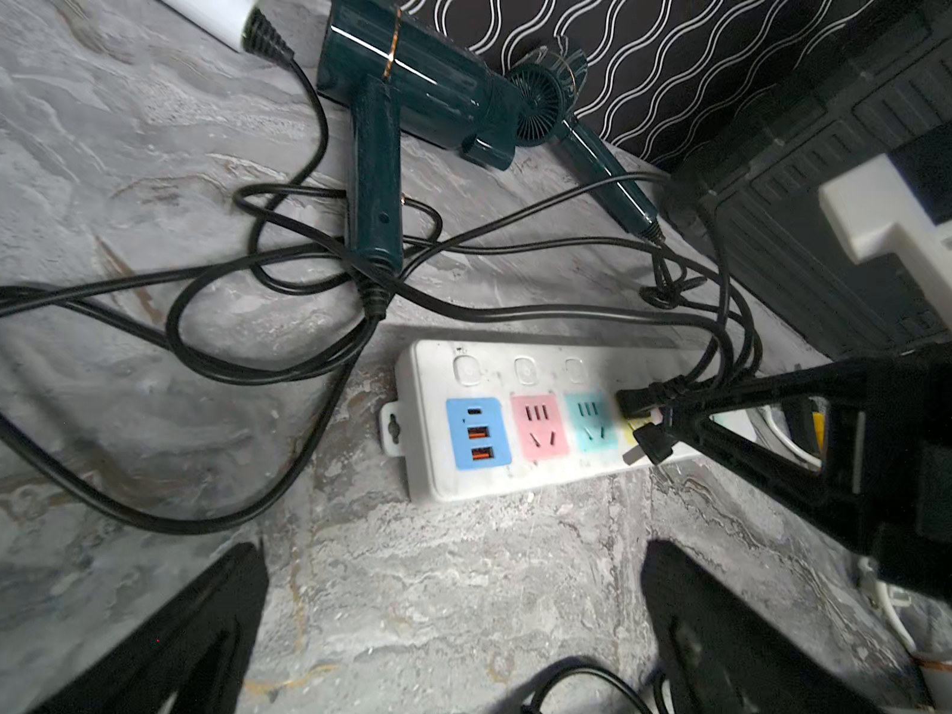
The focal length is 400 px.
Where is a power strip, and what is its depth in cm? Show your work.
Pixel: (503, 419)
Endpoints: (526, 489), (532, 344)
Size in pixels = √((532 - 526)² + (489 - 344)²) = 145 px
Real size ≈ 8.2 cm
Distance = focal length × real size / size in pixels = 400 × 8.2 / 145 = 22.6 cm
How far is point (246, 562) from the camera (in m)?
0.089
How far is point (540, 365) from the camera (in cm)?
24.6
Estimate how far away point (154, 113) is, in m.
0.225
